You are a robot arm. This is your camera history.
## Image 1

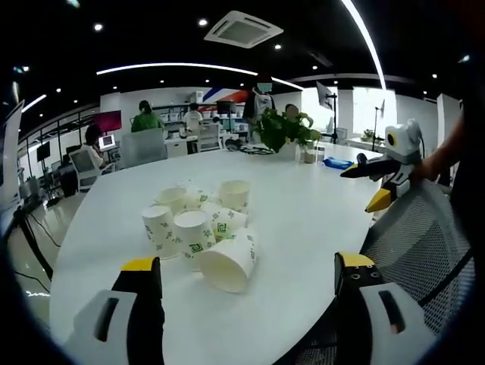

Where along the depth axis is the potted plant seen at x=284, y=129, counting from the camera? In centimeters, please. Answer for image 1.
80.4
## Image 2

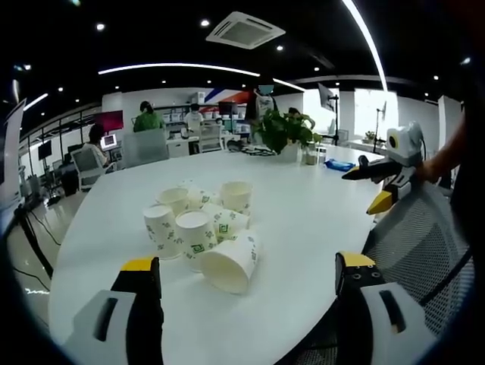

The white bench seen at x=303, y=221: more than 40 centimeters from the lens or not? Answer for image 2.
No
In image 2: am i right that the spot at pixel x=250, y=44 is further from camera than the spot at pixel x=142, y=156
Yes
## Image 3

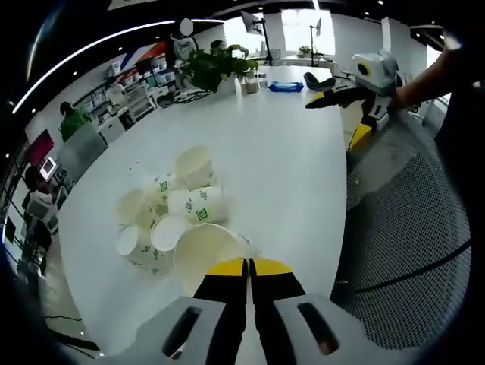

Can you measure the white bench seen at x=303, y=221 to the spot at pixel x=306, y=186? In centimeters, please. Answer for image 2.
22.5
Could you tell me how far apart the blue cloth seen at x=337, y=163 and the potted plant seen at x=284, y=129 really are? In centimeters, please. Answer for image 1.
33.4
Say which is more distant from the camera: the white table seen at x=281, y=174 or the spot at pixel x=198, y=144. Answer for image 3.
spot at pixel x=198, y=144
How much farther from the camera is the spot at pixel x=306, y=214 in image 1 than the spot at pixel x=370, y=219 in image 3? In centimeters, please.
15.7
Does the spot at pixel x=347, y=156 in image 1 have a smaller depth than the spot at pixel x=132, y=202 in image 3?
No
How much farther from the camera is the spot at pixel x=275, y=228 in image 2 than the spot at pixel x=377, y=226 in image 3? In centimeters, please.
14.2
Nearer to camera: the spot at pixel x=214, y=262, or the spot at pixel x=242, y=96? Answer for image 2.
spot at pixel x=214, y=262
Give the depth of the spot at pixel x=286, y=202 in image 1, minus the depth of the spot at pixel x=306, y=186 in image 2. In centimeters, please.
-11.7
